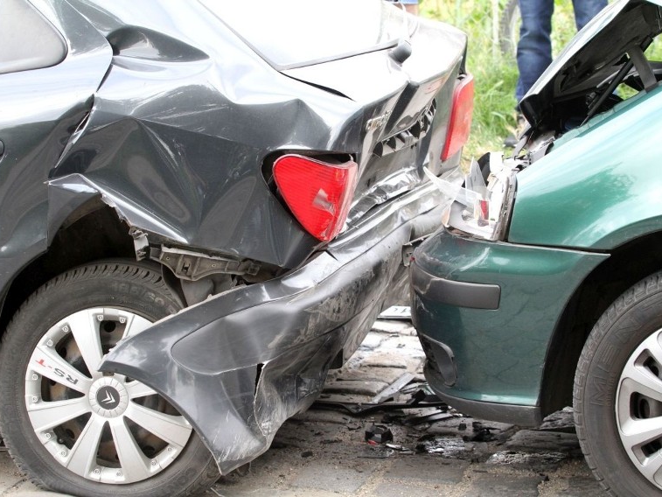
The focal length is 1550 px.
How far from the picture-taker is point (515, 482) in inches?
198

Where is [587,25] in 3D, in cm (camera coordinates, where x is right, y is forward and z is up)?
(92, 554, 80)

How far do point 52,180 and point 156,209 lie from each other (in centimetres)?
32

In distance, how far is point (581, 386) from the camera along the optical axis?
4.40 meters

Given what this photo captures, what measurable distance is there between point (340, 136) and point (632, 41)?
48.3 inches

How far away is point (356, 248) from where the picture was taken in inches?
196

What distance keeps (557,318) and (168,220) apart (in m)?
1.15

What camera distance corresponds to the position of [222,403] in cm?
440

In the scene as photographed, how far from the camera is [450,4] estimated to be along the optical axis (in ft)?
45.9

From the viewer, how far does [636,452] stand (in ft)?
14.1

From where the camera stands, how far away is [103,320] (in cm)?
480

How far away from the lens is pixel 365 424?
6.01 meters

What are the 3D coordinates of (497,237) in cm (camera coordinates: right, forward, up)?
(48, 452, 3)

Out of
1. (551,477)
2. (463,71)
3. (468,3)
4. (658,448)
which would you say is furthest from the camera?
(468,3)

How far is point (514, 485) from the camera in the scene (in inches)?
197

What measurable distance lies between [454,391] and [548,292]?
53cm

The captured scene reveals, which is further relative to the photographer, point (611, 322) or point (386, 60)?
point (386, 60)

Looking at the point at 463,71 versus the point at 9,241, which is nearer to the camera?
the point at 9,241

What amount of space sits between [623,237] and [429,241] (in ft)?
3.02

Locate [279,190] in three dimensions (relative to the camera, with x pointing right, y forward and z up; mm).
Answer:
(-146, 4381, 164)

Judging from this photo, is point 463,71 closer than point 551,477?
No

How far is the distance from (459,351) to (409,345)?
279 cm

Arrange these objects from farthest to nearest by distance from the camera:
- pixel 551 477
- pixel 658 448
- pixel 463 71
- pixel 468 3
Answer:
1. pixel 468 3
2. pixel 463 71
3. pixel 551 477
4. pixel 658 448
